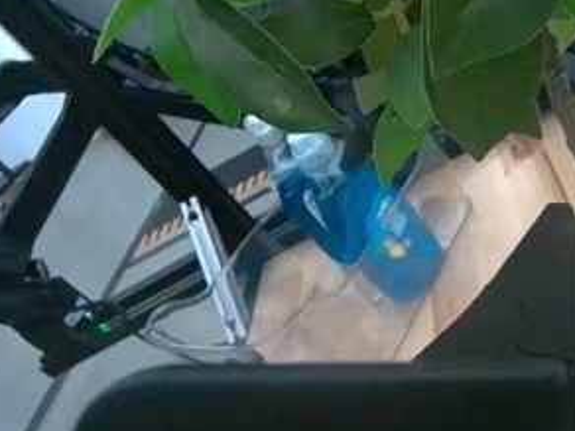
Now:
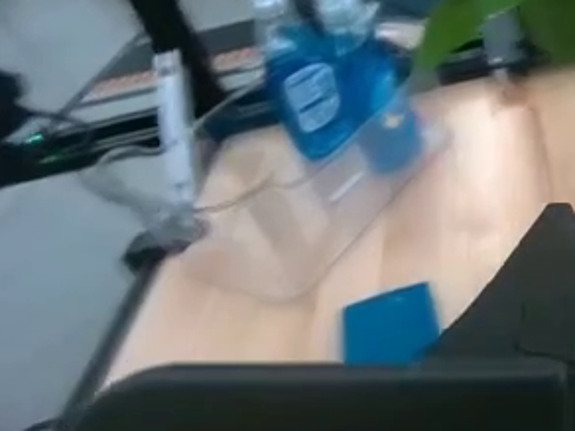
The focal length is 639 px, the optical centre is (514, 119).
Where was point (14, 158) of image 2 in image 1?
[74, 338]
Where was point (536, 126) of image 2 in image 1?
[551, 172]
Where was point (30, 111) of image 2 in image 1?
[77, 289]
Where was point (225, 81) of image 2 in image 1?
[250, 209]
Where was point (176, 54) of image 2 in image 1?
[194, 200]
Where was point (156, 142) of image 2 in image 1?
[198, 288]
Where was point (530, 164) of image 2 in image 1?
hidden
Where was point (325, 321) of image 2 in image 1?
hidden
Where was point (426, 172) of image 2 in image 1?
[457, 247]
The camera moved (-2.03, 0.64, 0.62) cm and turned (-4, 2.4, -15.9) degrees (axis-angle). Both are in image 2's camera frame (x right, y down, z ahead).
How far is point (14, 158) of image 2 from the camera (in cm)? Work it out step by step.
Same point in image 1: (74, 338)
Lens distortion: too large to triangulate
Estimated depth ≈ 69.3 cm
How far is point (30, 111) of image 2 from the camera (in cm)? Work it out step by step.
Same point in image 1: (77, 289)
Lens distortion: too large to triangulate
Estimated depth ≈ 70.9 cm
